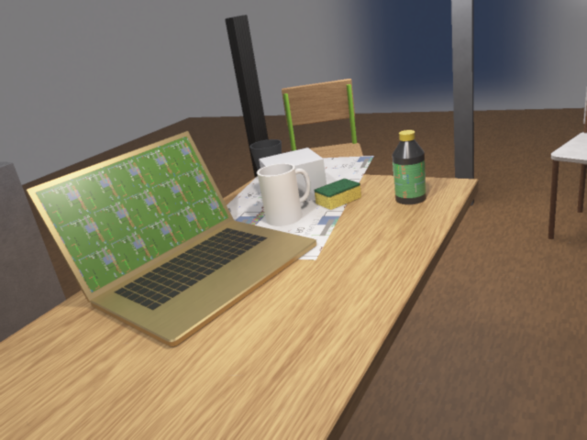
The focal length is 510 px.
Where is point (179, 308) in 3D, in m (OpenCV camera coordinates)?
(-0.173, 0.134, 0.767)

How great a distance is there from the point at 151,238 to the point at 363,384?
500 millimetres

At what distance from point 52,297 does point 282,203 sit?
1483 mm

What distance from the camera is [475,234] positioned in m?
2.799

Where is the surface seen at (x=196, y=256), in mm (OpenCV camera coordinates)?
(-177, 66, 922)

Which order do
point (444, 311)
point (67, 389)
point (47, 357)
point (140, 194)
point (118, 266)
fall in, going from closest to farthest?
point (67, 389) → point (47, 357) → point (118, 266) → point (140, 194) → point (444, 311)

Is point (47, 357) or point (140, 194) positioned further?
point (140, 194)

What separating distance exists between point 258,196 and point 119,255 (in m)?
0.399

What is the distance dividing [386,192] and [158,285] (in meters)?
0.529

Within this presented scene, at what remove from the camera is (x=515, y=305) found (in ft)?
7.110

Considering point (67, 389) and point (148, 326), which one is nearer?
point (67, 389)

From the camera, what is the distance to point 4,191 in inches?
73.25

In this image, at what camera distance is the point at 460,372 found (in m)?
1.854

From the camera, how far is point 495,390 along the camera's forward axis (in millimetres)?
1750

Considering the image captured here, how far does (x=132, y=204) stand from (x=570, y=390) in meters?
1.577

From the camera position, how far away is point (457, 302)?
7.388ft

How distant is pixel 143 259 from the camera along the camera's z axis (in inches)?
35.66

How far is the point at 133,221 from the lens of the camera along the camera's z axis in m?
0.911

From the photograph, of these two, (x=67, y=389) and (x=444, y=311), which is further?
(x=444, y=311)

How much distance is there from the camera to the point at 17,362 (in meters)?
0.722

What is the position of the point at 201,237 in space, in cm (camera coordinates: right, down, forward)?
(-18.1, 3.5, 99.3)

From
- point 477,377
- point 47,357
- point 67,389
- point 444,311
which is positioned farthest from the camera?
point 444,311

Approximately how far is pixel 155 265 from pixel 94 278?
0.109 m
